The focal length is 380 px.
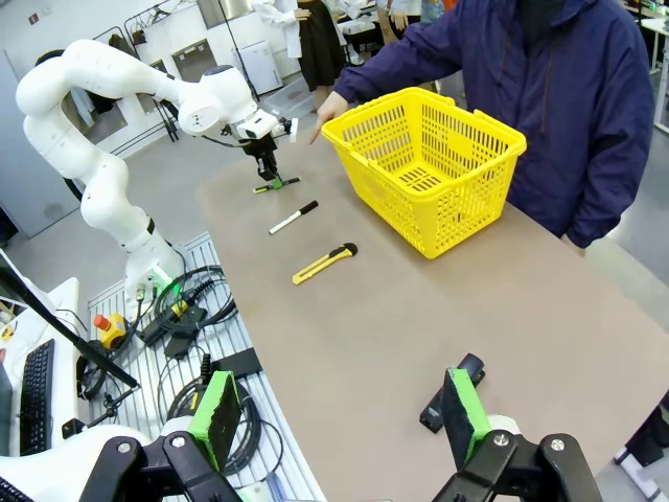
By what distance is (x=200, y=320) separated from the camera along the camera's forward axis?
2.716ft

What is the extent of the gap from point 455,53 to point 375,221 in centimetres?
43.0

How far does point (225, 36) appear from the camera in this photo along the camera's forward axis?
3.472 m

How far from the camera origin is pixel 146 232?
90.3 centimetres

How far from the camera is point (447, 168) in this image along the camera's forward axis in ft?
2.616

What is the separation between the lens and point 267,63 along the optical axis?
3722 mm

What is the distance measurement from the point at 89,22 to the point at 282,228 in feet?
11.995

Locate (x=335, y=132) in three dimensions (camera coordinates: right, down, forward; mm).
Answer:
(20, -272, 765)

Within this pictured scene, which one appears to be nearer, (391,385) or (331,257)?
(391,385)

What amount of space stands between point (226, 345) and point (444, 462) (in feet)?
1.683

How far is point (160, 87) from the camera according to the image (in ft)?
2.313

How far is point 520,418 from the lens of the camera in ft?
1.461

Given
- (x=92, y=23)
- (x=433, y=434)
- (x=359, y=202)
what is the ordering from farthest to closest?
(x=92, y=23) > (x=359, y=202) > (x=433, y=434)

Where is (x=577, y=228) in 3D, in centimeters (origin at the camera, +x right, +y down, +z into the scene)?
(48.8, -6.6, 62.6)

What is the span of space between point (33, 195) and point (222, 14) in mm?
2716

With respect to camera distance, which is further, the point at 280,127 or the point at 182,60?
the point at 182,60

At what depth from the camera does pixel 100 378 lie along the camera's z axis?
31.01 inches
